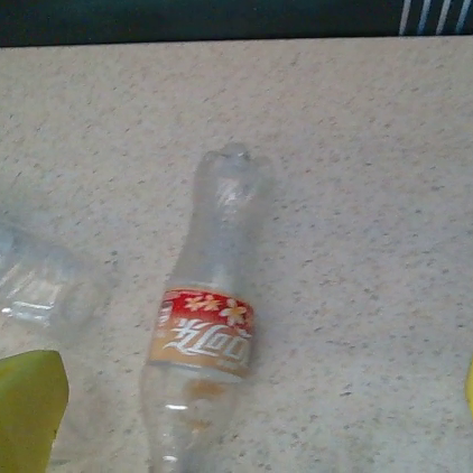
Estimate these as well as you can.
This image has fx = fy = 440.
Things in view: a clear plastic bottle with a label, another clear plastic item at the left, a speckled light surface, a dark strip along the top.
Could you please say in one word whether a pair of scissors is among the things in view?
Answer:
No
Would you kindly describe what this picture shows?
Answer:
An empty clear plastic bottle with a red and peach flowered label lies on a speckled light surface, with another clear plastic item at the left and yellowish gripper fingers at the edges.
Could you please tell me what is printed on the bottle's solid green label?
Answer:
The label is actually red and peach.
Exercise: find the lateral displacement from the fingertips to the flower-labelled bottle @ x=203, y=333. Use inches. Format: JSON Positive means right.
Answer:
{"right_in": -1.3}
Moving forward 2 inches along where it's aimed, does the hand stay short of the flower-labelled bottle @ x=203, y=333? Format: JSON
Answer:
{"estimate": true}
